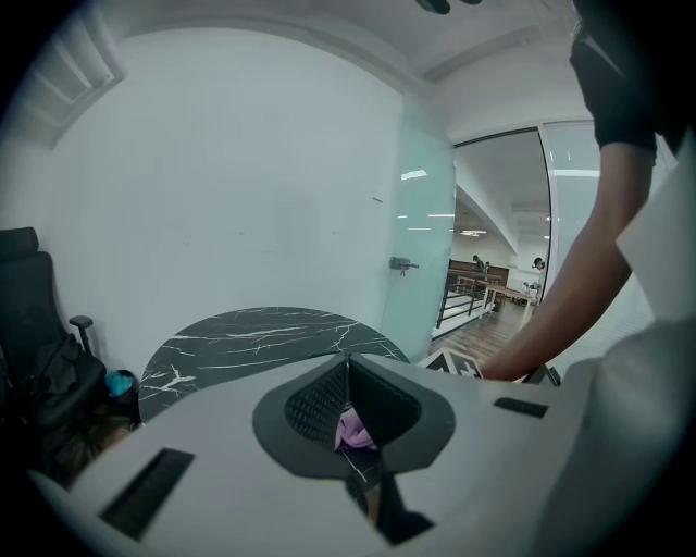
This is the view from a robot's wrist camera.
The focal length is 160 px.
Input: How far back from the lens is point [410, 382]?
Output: Around 7cm.
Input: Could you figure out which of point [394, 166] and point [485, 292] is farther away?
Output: It would be point [485, 292].
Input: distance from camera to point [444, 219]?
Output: Depth: 134cm.
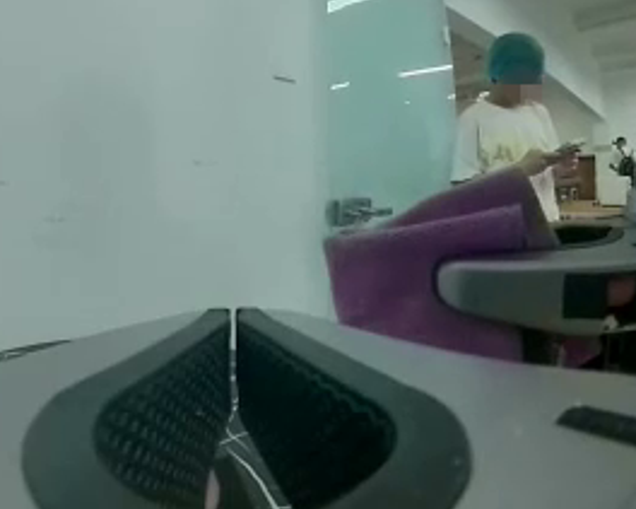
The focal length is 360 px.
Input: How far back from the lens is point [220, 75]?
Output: Around 87cm.
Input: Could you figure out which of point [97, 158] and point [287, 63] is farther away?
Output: It would be point [287, 63].
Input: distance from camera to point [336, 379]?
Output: Depth: 8cm.
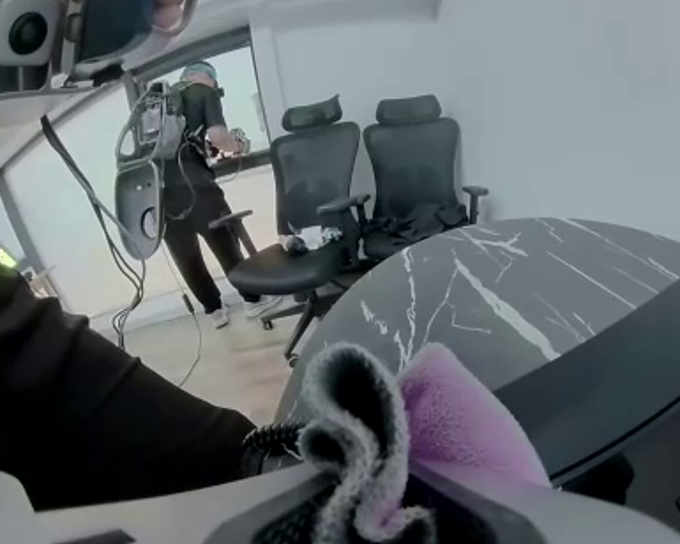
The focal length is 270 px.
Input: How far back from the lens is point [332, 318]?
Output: Around 27cm.
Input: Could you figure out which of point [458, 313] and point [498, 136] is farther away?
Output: It would be point [498, 136].
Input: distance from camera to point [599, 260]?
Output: Depth: 28cm.
